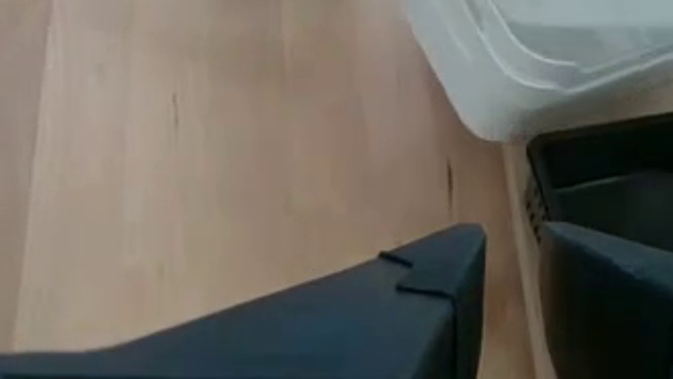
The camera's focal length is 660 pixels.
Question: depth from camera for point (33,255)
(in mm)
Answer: Approximately 382 millimeters.

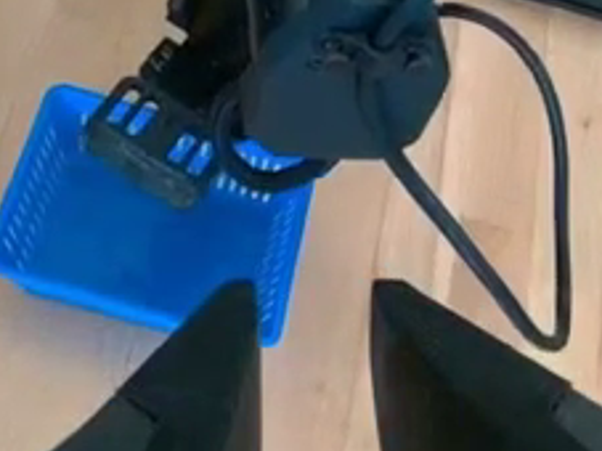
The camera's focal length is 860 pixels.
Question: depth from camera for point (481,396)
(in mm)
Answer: Approximately 78 millimeters.

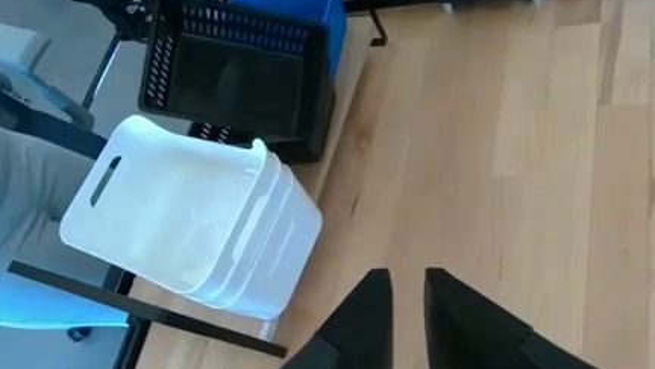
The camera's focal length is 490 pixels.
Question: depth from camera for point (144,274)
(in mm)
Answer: Approximately 429 millimeters.

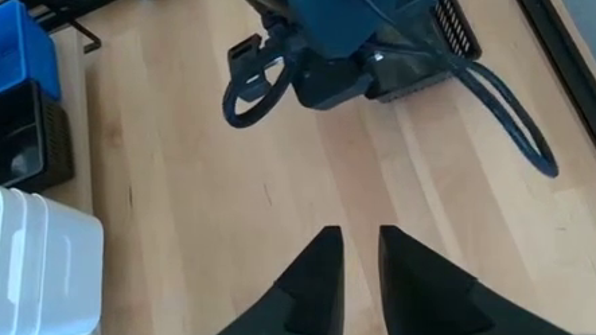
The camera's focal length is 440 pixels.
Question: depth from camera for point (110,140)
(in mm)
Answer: Approximately 552 millimeters.

